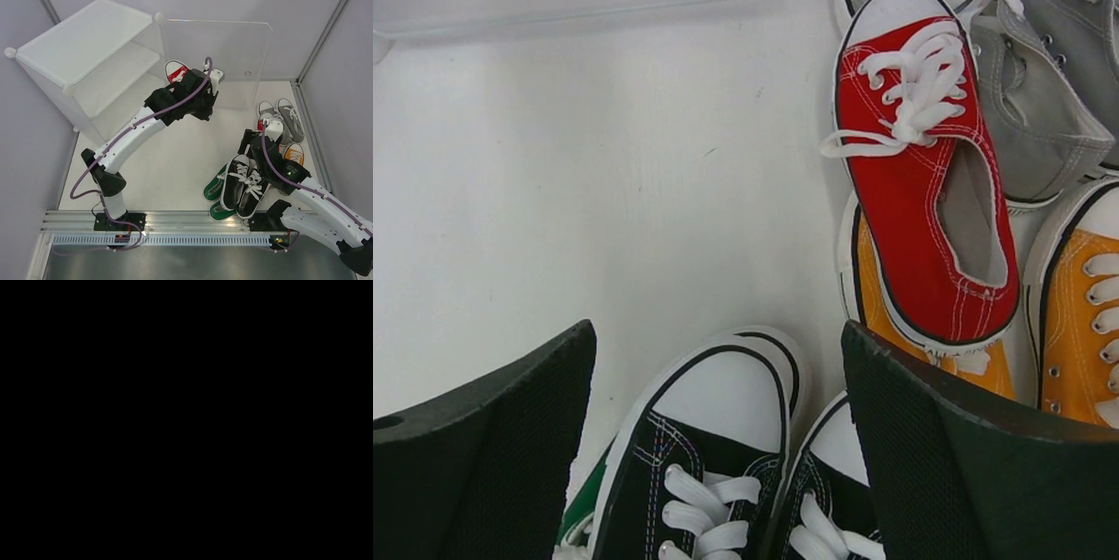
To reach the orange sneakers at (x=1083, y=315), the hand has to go right.
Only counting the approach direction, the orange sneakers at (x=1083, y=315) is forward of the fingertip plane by 2.9 in.
